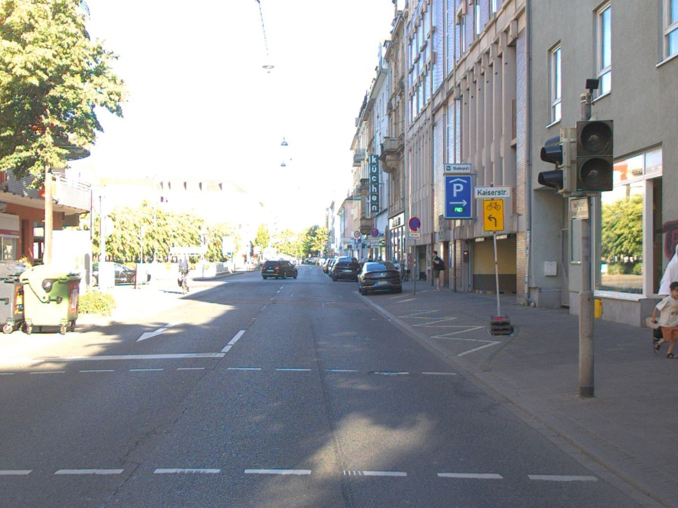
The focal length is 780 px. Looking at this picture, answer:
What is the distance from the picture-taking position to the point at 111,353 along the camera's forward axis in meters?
13.2

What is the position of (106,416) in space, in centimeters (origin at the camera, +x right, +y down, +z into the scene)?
(-235, 156, 787)

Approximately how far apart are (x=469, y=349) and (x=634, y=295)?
4.36 meters

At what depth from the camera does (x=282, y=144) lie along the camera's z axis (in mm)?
42218

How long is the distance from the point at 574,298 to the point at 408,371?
9.19m

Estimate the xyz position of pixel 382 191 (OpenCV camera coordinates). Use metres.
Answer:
(3.78, -5.17, 67.80)

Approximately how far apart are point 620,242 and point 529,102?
573 centimetres

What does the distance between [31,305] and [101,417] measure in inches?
385

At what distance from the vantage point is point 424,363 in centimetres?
1211

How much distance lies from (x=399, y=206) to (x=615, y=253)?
123ft

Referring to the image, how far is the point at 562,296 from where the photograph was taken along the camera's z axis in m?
22.2

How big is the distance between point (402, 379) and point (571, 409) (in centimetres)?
270

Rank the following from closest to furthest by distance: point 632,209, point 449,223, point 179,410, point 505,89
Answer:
point 179,410
point 632,209
point 505,89
point 449,223

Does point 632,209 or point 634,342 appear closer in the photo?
point 634,342

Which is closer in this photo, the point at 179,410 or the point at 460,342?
the point at 179,410

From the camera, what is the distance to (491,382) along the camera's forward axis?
34.5 feet

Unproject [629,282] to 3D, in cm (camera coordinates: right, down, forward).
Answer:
(651, 60, 1761)

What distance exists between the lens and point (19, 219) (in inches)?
1303

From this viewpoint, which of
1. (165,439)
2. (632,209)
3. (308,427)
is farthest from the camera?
(632,209)

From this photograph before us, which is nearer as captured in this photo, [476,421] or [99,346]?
[476,421]

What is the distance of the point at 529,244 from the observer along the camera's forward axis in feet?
73.3

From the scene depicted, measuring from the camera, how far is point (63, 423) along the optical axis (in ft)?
24.7

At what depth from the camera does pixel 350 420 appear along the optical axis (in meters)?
7.69
